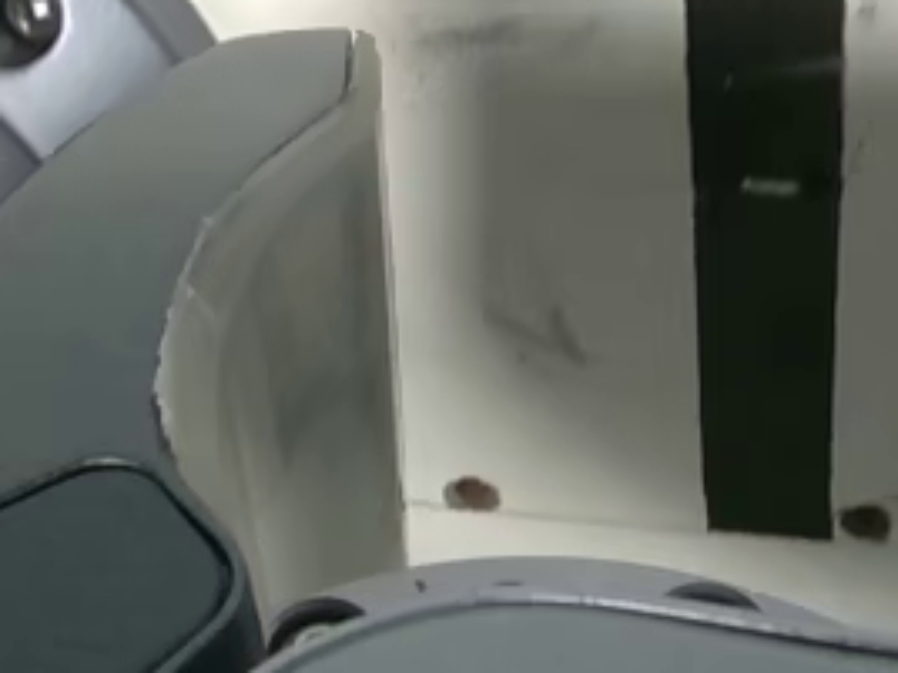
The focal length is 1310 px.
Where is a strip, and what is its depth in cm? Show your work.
Location: (765, 35)
Endpoints: (688, 43), (842, 43)
Size in the image = 842 - 688 = 154 px
True size ≈ 1.9 cm
Distance from the camera = focal length * true size / size in the image = 1310 * 1.9 / 154 = 16.2 cm
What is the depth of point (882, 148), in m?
0.174
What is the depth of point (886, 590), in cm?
21.6
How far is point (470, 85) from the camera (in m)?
0.185
